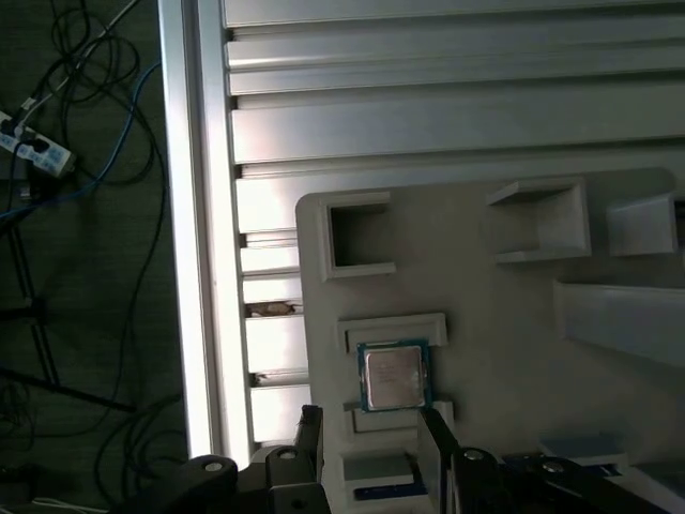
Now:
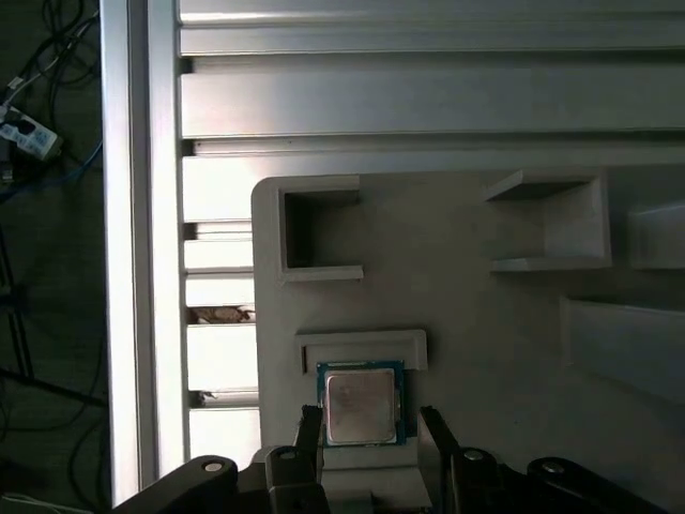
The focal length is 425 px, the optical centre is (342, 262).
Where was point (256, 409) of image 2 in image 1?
[307, 386]
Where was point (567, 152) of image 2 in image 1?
[555, 161]
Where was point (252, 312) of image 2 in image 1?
[297, 305]
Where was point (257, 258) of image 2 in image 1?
[304, 260]
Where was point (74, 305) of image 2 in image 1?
[93, 314]
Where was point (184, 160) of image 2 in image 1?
[237, 181]
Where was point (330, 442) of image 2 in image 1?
[370, 408]
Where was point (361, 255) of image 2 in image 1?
[388, 254]
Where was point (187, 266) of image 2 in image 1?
[244, 269]
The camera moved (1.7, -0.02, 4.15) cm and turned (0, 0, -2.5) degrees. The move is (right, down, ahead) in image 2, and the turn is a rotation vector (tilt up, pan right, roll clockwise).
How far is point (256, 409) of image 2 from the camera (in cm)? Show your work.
In image 1: (307, 386)
Lens distortion: small
With the camera's turn undone = (307, 386) rotated by (0, 0, 2.5) degrees = (302, 384)
Shift in x = 302 - 256 = 46 px
Pixels from centre = 302 - 342 = -40 px
Depth = (focal length * move right - pixels from centre * move ahead) / shift = (425 * 1.7 - (-40) * 4.15) / 46 = (722.5 - (-166)) / 46 = 888.5 / 46 = 19.3 cm
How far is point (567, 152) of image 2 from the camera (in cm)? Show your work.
In image 1: (555, 161)
Lens distortion: small
With the camera's turn undone = (555, 161) rotated by (0, 0, 2.5) degrees = (559, 170)
Shift in y = 170 - 152 = 18 px
Pixels from centre = 170 - 262 = -92 px
Depth = (focal length * move down - pixels from centre * move ahead) / shift = (425 * (-0.02) - (-92) * 4.15) / 18 = (-8.5 - (-381.8)) / 18 = 373.3 / 18 = 20.7 cm
